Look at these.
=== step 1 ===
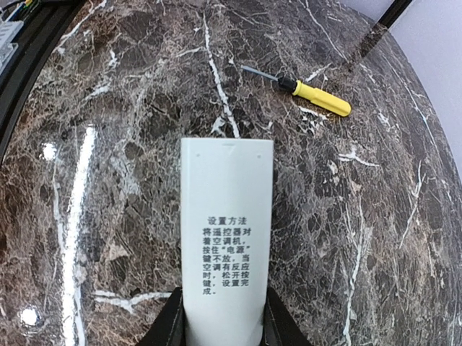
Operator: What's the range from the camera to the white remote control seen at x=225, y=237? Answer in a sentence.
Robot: The camera is 0.074m from the white remote control seen at x=225, y=237.
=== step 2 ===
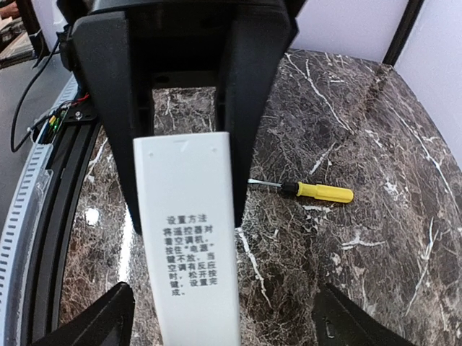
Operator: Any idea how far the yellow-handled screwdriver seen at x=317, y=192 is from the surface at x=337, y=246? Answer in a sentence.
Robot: They're about 0.073m apart.
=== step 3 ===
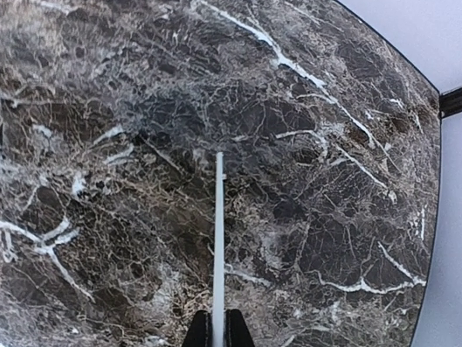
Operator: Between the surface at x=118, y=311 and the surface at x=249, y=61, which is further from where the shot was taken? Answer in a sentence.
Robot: The surface at x=249, y=61 is more distant.
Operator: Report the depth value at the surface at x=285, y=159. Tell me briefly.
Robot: 0.249m or so.
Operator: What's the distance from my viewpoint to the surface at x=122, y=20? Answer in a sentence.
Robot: I'd say 0.213m.
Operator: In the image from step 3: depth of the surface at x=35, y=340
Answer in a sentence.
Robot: I'd say 0.150m.
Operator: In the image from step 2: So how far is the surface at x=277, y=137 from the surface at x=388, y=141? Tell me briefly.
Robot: Estimated: 0.219m.
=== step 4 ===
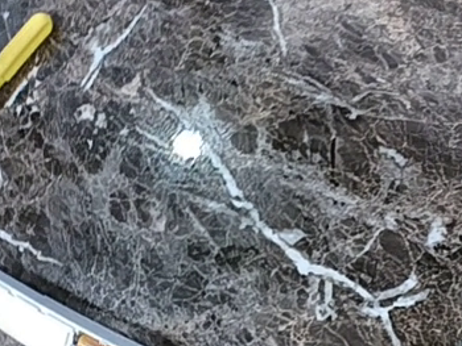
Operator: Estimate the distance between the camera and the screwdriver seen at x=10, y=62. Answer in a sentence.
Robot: The camera is 0.303m from the screwdriver seen at x=10, y=62.
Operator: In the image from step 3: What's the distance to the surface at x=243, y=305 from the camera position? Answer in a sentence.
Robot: Its depth is about 0.212m.
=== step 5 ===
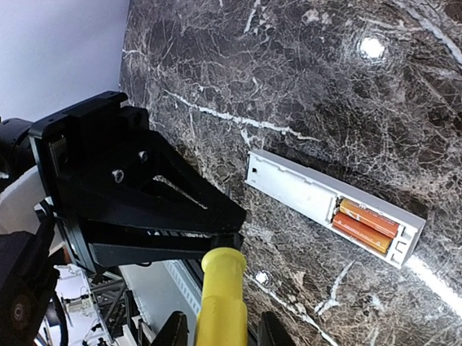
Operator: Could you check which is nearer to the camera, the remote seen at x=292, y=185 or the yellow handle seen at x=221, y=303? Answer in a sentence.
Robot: The closer one is the yellow handle.
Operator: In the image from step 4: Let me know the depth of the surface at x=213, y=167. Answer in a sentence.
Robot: The camera is 0.253m from the surface at x=213, y=167.
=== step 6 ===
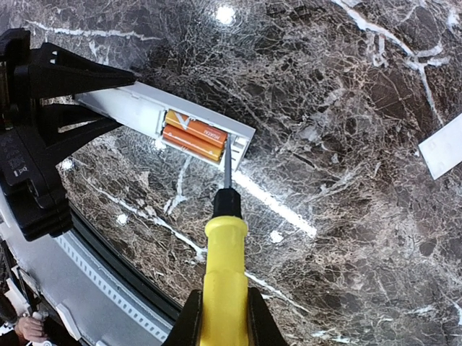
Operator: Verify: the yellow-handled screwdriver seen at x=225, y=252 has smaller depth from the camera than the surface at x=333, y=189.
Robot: yes
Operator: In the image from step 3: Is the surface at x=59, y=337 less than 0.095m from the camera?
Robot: no
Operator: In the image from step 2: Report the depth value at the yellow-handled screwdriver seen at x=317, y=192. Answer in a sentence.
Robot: The yellow-handled screwdriver seen at x=317, y=192 sits about 0.301m away.
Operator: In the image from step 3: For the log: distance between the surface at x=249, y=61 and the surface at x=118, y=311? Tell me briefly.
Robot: approx 0.226m
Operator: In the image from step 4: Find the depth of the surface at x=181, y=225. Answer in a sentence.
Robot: Its depth is about 0.251m.
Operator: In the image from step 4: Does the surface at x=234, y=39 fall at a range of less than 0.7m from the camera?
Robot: yes
